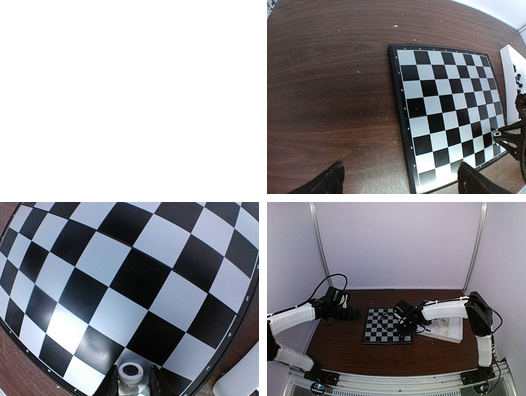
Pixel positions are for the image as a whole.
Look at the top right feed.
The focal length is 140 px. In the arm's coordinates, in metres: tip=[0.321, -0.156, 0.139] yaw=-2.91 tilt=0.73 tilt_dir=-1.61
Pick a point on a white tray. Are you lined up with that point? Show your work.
White tray: at (510, 61)
Spot straight below the gripper: (383, 152)
Error right in the image ≈ 0.372 m
Error up in the image ≈ 0.236 m
Image right, in the arm's axes = (cos(yaw), sin(yaw)) = (cos(-2.91), sin(-2.91)) = (-0.973, -0.230)
Image up, in the arm's axes = (-sin(yaw), cos(yaw)) = (0.230, -0.973)
Move = error right · image right + error up · image up = 0.372 · (-0.973, -0.230) + 0.236 · (0.230, -0.973) = (-0.308, -0.315) m
Target = tip + move = (0.321, -0.156) + (-0.308, -0.315) = (0.013, -0.471) m
Length of the move = √((-0.308)² + (-0.315)²) = 0.441 m
Lined up (within 0.02 m)? 0.441 ≥ 0.02, so no
